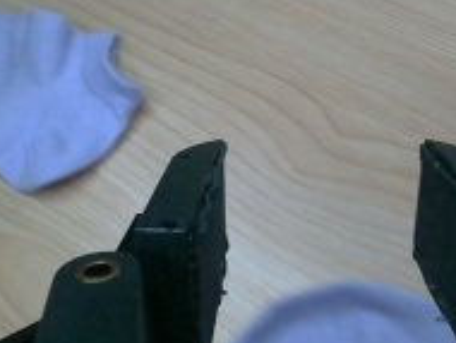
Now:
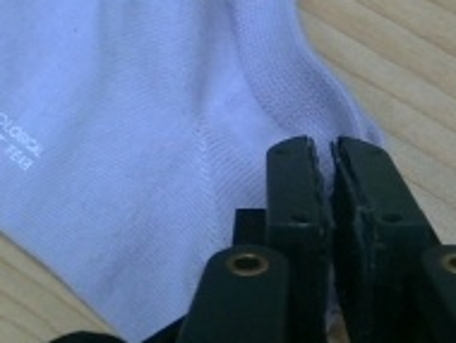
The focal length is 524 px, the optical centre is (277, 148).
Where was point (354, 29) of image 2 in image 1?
[131, 48]
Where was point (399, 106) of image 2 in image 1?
[143, 79]
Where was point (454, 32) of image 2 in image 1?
[178, 45]
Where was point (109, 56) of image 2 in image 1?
[7, 68]
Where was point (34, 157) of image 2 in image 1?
out of view
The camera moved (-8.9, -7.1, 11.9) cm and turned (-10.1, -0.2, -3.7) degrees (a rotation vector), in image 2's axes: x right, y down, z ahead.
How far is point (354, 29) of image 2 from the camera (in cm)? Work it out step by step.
Same point in image 1: (131, 48)
Lens distortion: small
Without the rotation = (131, 48) rotated by (10.1, 0.2, 3.7) degrees = (135, -62)
Shift in x = 135 - 354 = -219 px
Pixels from centre = 135 - 277 = -142 px
Depth = (focal length * move right - pixels from centre * move ahead) / shift = (524 * (-8.9) - (-142) * 11.9) / (-219) = (-4663.6 - (-1689.8)) / (-219) = -2973.8 / (-219) = 13.6 cm
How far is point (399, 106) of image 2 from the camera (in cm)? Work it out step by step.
Same point in image 1: (143, 79)
Lens distortion: small
Without the rotation = (143, 79) rotated by (10.1, 0.2, 3.7) degrees = (147, -27)
Shift in x = 147 - 399 = -252 px
Pixels from centre = 147 - 277 = -130 px
Depth = (focal length * move right - pixels from centre * move ahead) / shift = (524 * (-8.9) - (-130) * 11.9) / (-252) = (-4663.6 - (-1547)) / (-252) = -3116.6 / (-252) = 12.4 cm
